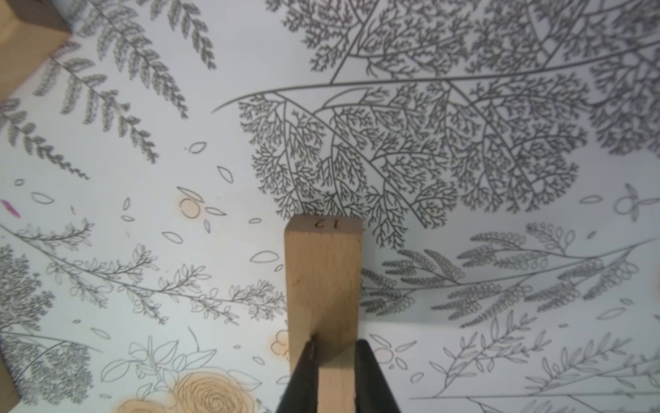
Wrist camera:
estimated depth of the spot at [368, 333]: 0.111 meters
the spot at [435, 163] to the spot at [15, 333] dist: 0.197 meters
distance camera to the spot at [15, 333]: 0.128 meters
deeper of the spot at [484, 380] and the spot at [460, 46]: the spot at [484, 380]
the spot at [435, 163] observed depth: 0.088 meters
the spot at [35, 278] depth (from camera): 0.117 meters
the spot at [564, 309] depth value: 0.100 meters
